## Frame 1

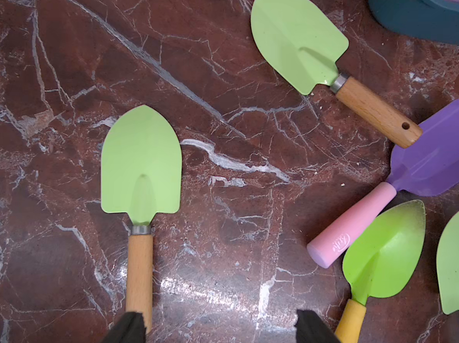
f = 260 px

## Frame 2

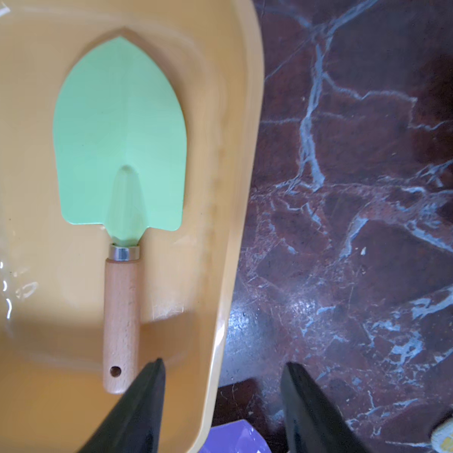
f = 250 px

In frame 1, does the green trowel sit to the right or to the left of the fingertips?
Right.
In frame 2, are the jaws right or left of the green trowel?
Right.
